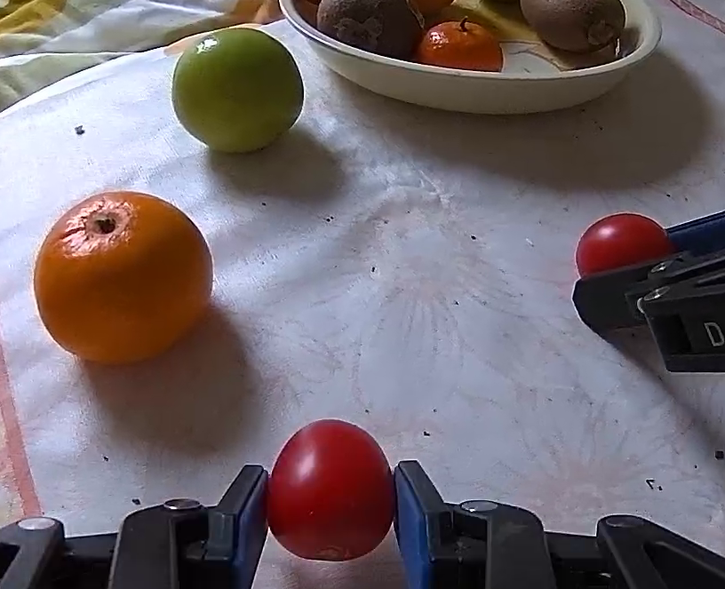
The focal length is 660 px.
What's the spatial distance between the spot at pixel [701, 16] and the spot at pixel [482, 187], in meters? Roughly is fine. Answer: Roughly 0.28 m.
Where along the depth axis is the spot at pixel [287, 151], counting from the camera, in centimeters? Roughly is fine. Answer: 29 cm, roughly.
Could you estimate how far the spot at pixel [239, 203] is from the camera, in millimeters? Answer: It's about 263 mm away.
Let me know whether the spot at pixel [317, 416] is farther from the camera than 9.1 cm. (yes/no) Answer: yes
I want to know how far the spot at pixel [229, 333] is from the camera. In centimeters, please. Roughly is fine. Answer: About 22 cm from the camera.
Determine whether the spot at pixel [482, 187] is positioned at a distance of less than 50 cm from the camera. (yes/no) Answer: yes
